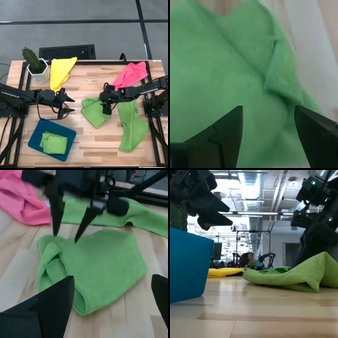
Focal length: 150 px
the pink towel at [13, 198] height off gripper centerline, wrist view (centimetres; count down as positive) ... -6
remaining stroke from fingertips to the pink towel at [13, 198] (centimetres) ... 36
the crumpled green towel at [97, 263] horizontal side vs hand ... left
the crumpled green towel at [97, 263] ahead of fingertips along the approach axis (centimetres) ... 18
lateral correction for the pink towel at [13, 198] (centimetres; positive means left) ... +25
